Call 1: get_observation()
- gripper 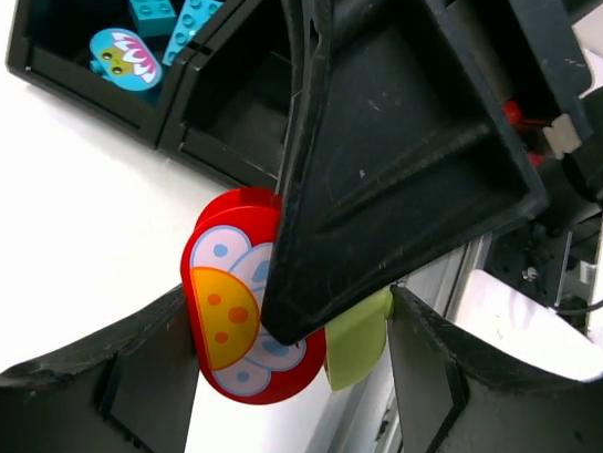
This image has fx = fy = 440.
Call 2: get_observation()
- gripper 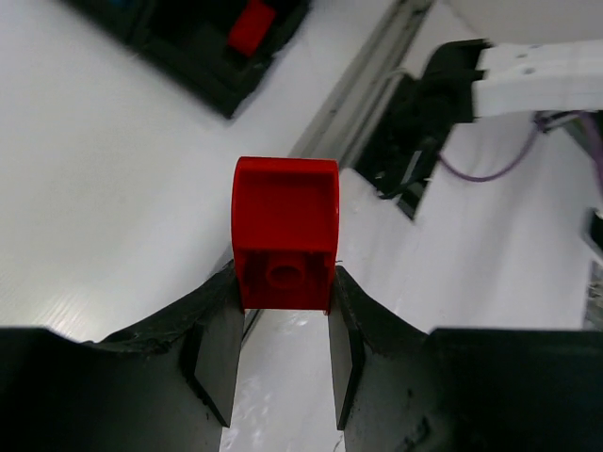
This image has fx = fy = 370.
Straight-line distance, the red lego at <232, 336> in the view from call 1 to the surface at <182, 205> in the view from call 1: 227 millimetres.
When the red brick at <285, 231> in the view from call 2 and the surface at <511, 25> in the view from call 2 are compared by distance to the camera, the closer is the red brick at <285, 231> in the view from call 2.
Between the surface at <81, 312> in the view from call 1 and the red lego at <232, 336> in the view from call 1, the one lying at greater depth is the surface at <81, 312> in the view from call 1.
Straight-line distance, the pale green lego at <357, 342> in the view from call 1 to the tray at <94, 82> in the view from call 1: 279 millimetres.
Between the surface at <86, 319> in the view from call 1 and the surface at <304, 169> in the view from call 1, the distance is 231 millimetres.
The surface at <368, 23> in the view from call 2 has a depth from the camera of 556 millimetres.
